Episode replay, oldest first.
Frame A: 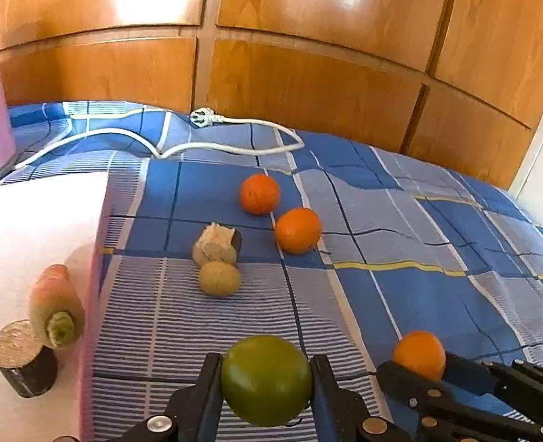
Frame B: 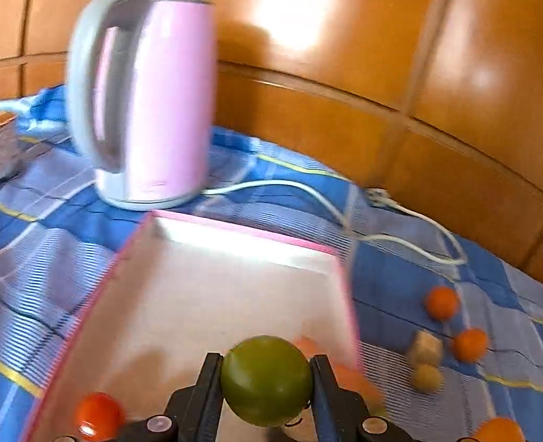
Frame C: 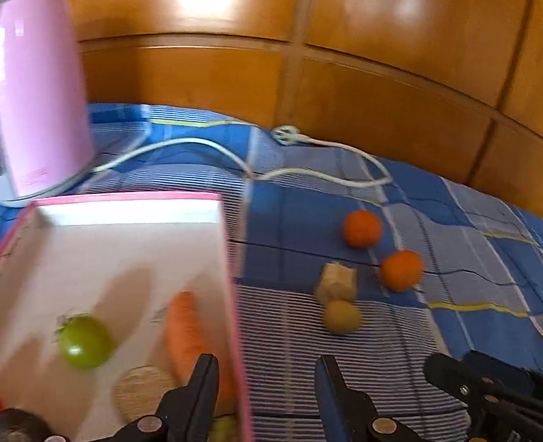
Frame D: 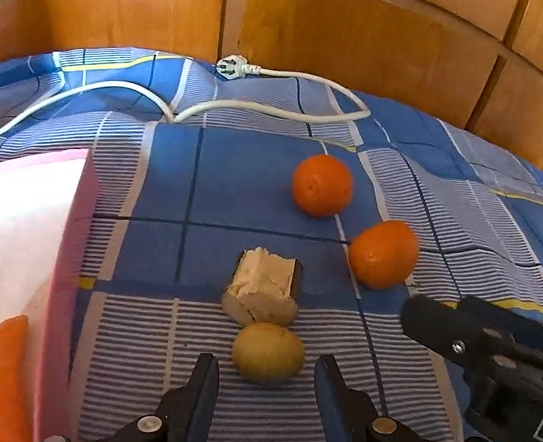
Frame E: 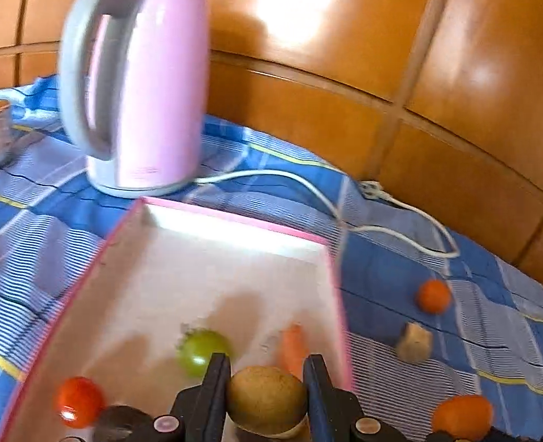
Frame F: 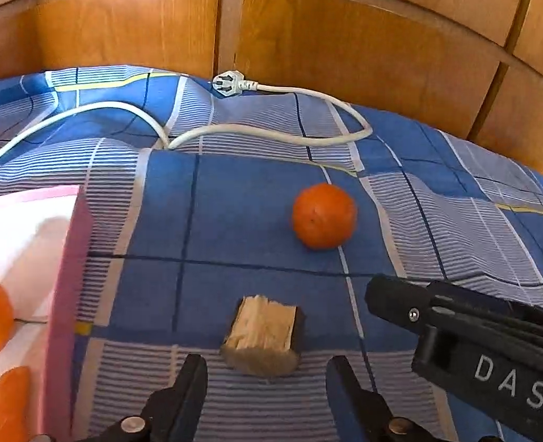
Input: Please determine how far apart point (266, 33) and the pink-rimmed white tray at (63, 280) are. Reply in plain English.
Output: The distance separating point (266, 33) and the pink-rimmed white tray at (63, 280) is roughly 33.9 centimetres.
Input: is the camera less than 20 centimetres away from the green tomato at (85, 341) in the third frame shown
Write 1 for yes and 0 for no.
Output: 1
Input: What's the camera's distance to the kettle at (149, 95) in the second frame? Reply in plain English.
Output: Judging by eye, the kettle at (149, 95) in the second frame is 28.3 centimetres from the camera.
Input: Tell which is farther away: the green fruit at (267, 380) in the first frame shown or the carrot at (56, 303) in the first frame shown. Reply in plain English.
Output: Checking the green fruit at (267, 380) in the first frame shown against the carrot at (56, 303) in the first frame shown, the farther from the camera turns out to be the carrot.
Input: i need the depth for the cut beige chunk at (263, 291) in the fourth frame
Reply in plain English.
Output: Looking through the camera, the cut beige chunk at (263, 291) in the fourth frame is about 12.5 centimetres away.
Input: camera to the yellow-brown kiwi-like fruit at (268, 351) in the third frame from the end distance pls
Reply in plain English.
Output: From the lens, the yellow-brown kiwi-like fruit at (268, 351) in the third frame from the end is about 11.3 centimetres away.
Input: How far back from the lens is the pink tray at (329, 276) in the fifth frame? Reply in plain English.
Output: The z-distance from the camera to the pink tray at (329, 276) in the fifth frame is 26.9 centimetres.
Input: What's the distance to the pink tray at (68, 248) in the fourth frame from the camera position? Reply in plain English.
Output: Judging by eye, the pink tray at (68, 248) in the fourth frame is 12.1 centimetres from the camera.
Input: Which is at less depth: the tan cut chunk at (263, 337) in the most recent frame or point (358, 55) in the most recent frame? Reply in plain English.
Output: Of the tan cut chunk at (263, 337) in the most recent frame and point (358, 55) in the most recent frame, the one in front from the camera's view is the tan cut chunk at (263, 337) in the most recent frame.
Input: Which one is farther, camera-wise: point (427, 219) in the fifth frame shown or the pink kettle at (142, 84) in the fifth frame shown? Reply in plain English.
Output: Between the pink kettle at (142, 84) in the fifth frame shown and point (427, 219) in the fifth frame shown, the one that lies farther from the camera is point (427, 219) in the fifth frame shown.
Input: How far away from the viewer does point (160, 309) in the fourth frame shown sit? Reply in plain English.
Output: The scene depth at point (160, 309) in the fourth frame shown is 13.7 centimetres.
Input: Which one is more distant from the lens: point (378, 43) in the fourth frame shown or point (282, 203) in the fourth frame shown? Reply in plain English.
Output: Seen from the camera, of point (378, 43) in the fourth frame shown and point (282, 203) in the fourth frame shown the further one is point (378, 43) in the fourth frame shown.
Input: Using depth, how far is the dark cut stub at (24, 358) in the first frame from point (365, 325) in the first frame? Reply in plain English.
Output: Taking depth into account, the dark cut stub at (24, 358) in the first frame and point (365, 325) in the first frame are 21.7 centimetres apart.
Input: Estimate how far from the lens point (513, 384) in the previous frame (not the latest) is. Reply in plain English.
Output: The scene depth at point (513, 384) in the previous frame (not the latest) is 25.9 centimetres.
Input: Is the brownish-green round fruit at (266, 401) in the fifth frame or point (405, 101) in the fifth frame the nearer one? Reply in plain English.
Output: Comparing how far the brownish-green round fruit at (266, 401) in the fifth frame and point (405, 101) in the fifth frame are from the camera, the nearer is the brownish-green round fruit at (266, 401) in the fifth frame.
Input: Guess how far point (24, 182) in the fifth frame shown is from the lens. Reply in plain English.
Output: The camera's distance to point (24, 182) in the fifth frame shown comes out to 32.7 centimetres.
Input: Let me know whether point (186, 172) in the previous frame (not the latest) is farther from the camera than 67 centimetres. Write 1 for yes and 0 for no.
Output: 0
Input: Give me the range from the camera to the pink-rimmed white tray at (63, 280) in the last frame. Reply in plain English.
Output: The depth of the pink-rimmed white tray at (63, 280) in the last frame is 11.7 centimetres.
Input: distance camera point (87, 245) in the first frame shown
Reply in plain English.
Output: The picture puts point (87, 245) in the first frame shown at a depth of 22.2 centimetres.
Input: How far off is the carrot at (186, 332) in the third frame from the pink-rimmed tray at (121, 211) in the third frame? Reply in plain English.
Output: A string stretched from the pink-rimmed tray at (121, 211) in the third frame to the carrot at (186, 332) in the third frame would measure 15.2 centimetres.
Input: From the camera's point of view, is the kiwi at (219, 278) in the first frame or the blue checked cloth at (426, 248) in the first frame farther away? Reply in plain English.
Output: Between the blue checked cloth at (426, 248) in the first frame and the kiwi at (219, 278) in the first frame, the more distant from the lens is the blue checked cloth.
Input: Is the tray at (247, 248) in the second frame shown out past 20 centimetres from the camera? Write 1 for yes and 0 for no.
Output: 1
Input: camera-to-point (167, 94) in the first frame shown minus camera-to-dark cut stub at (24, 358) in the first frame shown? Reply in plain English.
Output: Seen from the camera, point (167, 94) in the first frame shown lies further off than the dark cut stub at (24, 358) in the first frame shown by about 35.3 centimetres.
